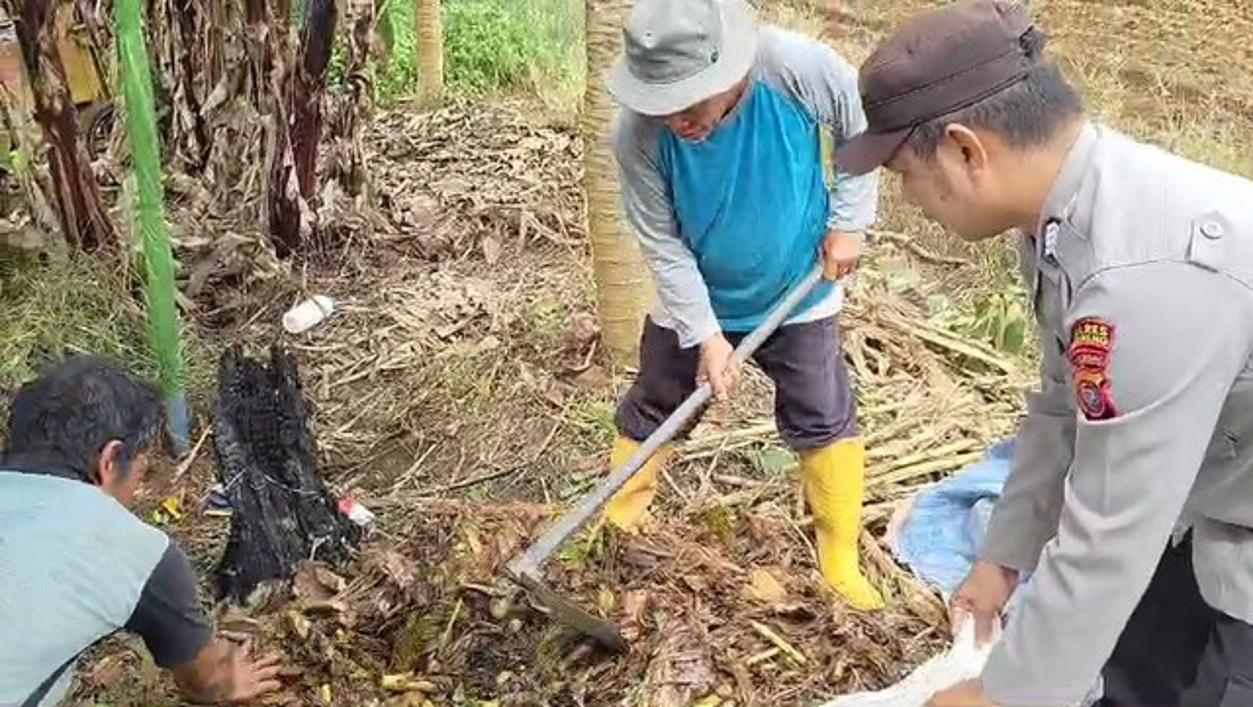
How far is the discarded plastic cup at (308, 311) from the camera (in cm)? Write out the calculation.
Edges: (282, 327), (334, 299)
True span ~ 19.6 cm
Apparent span = sqrt((334 - 282)**2 + (327 - 299)**2) = 59 px
Focal length ~ 1350 px
Depth = focal length * true span / apparent span = 1350 * 19.6 / 59 = 448.5 cm
